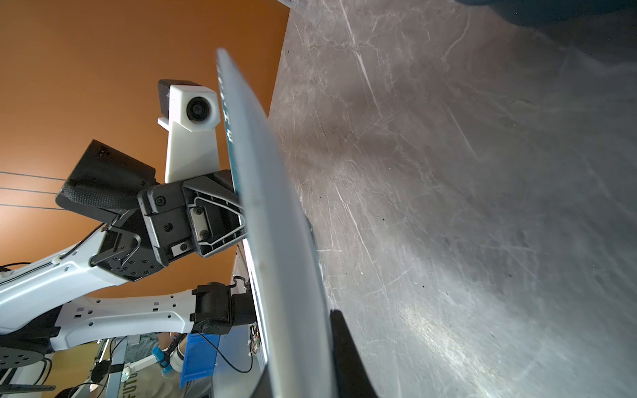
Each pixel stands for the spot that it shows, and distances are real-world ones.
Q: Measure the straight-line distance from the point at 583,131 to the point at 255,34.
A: 73.9cm
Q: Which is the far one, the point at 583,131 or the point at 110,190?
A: The point at 110,190
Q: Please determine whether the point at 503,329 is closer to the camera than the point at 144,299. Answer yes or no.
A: Yes
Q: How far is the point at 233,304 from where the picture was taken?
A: 51.0cm
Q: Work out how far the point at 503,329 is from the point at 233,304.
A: 48.8cm
